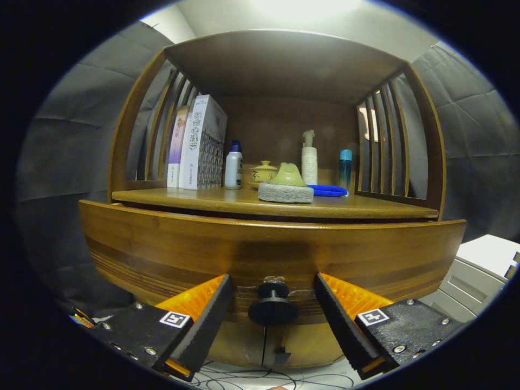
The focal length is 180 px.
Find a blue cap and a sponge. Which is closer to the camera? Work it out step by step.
Blue cap: pixel (346, 155), depth ≈ 44.0 cm
Sponge: pixel (274, 193), depth ≈ 21.2 cm
Depths: 21.2 < 44.0
Closer to the camera: sponge
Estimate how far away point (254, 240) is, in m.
0.141
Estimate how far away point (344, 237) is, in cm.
14.1
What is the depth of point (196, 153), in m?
0.331
